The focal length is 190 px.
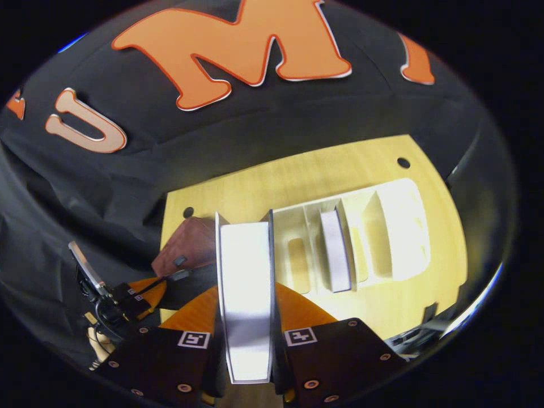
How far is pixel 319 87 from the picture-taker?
0.31m

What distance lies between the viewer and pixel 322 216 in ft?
1.04

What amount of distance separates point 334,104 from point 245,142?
0.28 meters

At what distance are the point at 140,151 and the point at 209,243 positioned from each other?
0.37 m

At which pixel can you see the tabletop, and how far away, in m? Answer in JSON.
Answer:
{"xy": [330, 169], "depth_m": 0.615}

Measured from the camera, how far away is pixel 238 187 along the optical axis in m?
0.67

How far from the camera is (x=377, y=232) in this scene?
15.26 inches

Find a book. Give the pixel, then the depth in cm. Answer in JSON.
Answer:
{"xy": [245, 294], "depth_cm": 11.0}

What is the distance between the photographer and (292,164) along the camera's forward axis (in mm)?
658

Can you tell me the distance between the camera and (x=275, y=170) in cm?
66.1

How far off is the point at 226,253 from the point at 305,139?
1.675 ft

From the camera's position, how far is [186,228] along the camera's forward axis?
1.608 ft

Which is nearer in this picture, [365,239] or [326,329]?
[326,329]

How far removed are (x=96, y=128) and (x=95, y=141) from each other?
5.5 centimetres

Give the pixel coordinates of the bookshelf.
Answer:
[397, 226]

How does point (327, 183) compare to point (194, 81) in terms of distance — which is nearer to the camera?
point (194, 81)

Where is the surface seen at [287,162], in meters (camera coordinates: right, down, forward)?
(0.060, -0.176, 0.667)

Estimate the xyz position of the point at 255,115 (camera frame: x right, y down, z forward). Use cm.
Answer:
(-2.9, -23.6, 38.1)

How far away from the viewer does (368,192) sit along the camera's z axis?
1.179ft
